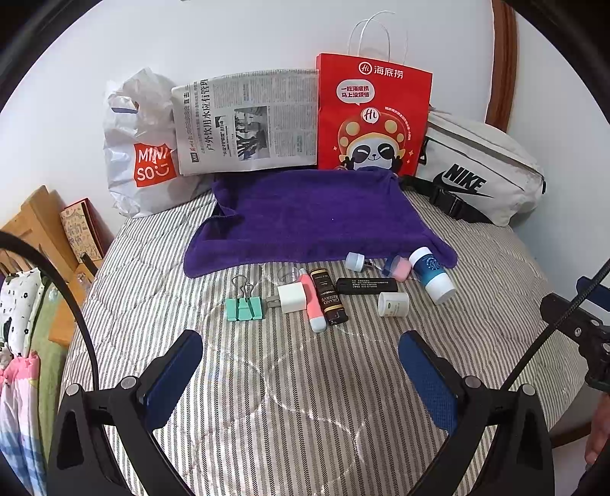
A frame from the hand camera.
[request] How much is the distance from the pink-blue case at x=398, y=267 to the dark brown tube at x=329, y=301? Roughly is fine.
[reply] 11 cm
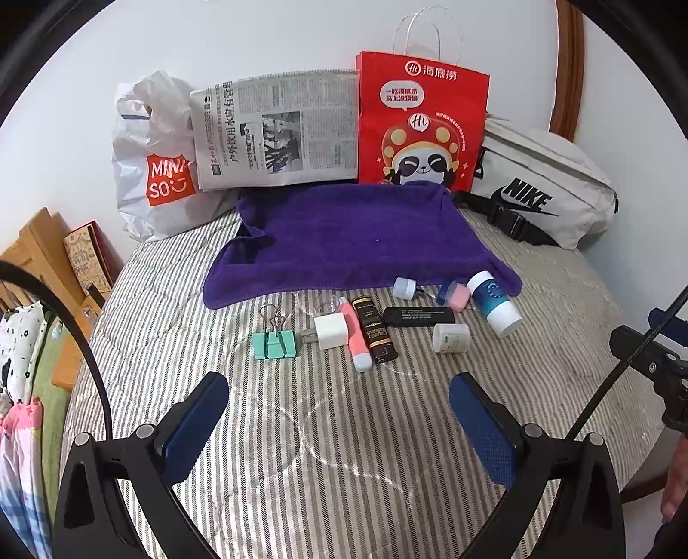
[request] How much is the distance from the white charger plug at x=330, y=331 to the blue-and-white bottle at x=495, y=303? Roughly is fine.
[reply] 18 cm
